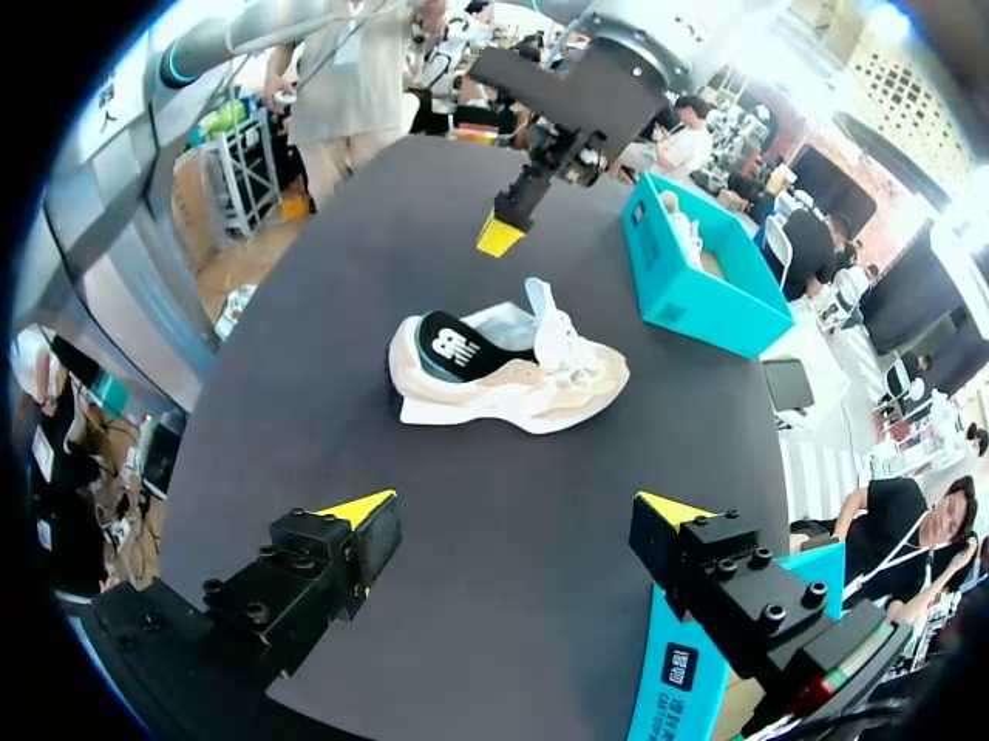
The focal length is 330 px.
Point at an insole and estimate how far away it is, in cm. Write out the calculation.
Position in the image: (455, 348)
Opposite edges: (461, 381), (480, 335)
Apparent span = √((480 - 461)² + (381 - 335)²) = 50 px
True span ≈ 5.2 cm
Distance from the camera = focal length × true span / apparent span = 330 × 5.2 / 50 = 34.3 cm
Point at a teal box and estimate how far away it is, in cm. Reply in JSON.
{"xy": [739, 315], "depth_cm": 46.8}
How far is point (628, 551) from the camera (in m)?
0.337
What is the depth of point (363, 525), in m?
0.077
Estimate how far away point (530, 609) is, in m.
0.286
